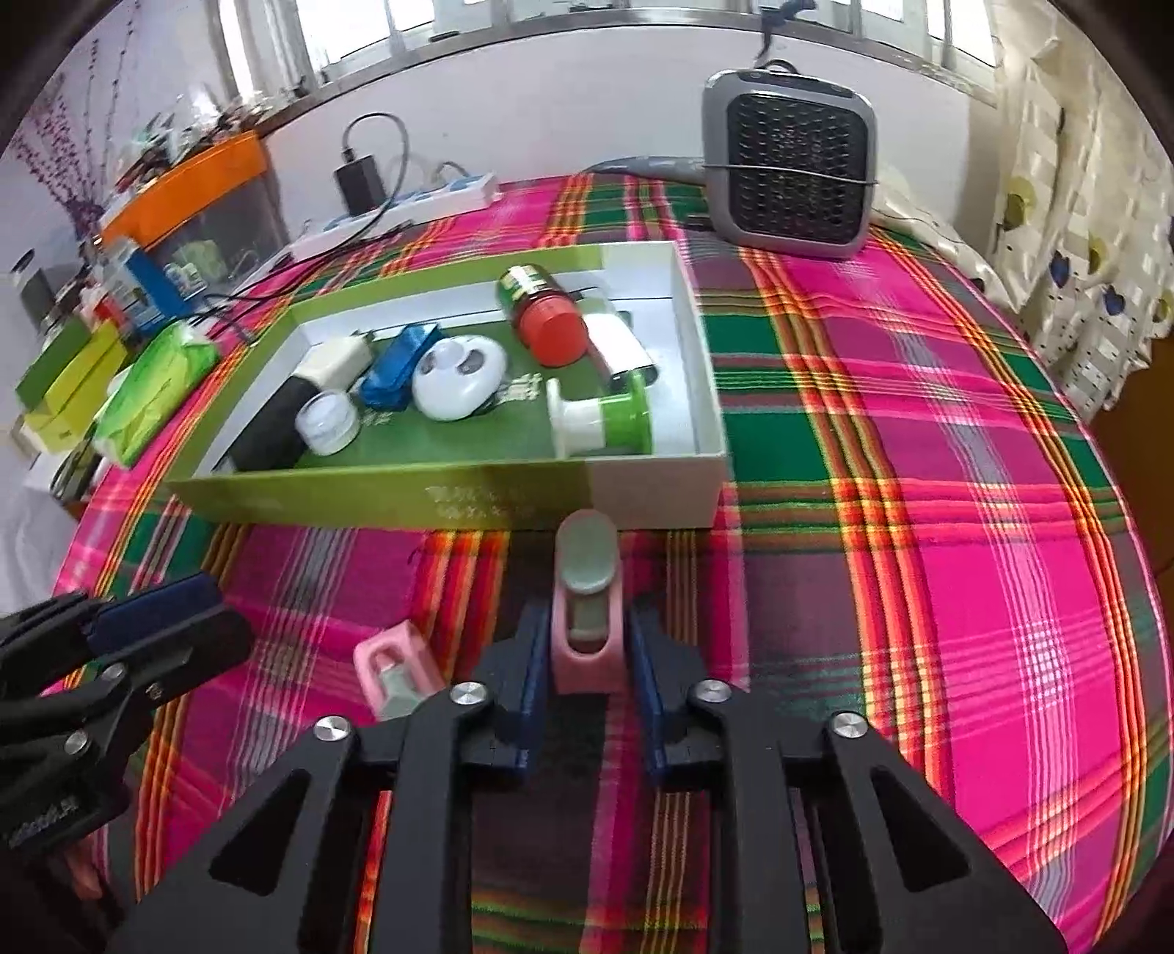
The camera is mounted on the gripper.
Thinking about the green box at (666, 488), would the grey heater need to go farther away from the camera or closer to the camera to end up in the same spot?
closer
Which way across the photo must the grey heater be dragged so that it reaches the white round gadget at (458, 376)? Answer right or left.
left
To drag the white round gadget across to the grey heater, does it go up or down in the image?
up
Compared with the white round gadget, is the green box at (666, 488) further right or left in the photo?
right
Going by the picture alone, is the green box at (666, 488) up or down from the grey heater? One word.
down
